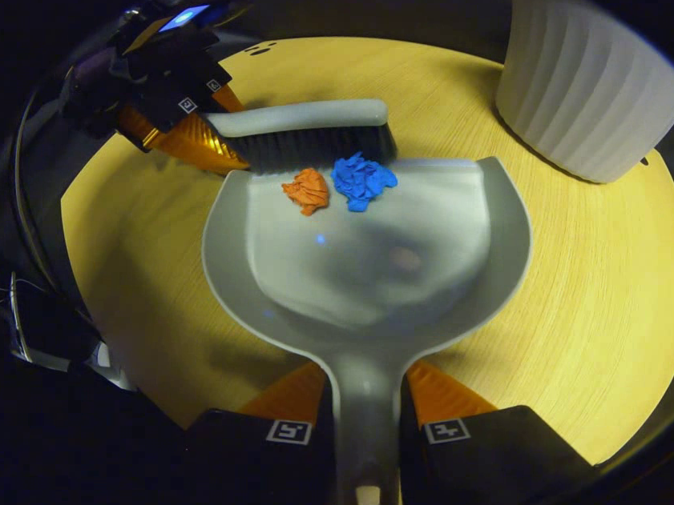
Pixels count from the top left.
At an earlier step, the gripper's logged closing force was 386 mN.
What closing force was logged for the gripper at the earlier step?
386 mN
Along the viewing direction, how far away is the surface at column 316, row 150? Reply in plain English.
I'd say 16.7 centimetres.
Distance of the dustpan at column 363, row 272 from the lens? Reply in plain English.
That's 15.7 centimetres.
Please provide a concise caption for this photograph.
Robotic grippers use a brush and a dustpan to collect crumpled scraps on a round table.
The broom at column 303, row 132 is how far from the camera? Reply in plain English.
Around 15.4 centimetres.
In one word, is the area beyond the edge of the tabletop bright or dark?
Dark
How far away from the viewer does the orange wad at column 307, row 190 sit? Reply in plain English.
17.3 centimetres, roughly.
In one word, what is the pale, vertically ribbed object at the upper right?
Bin
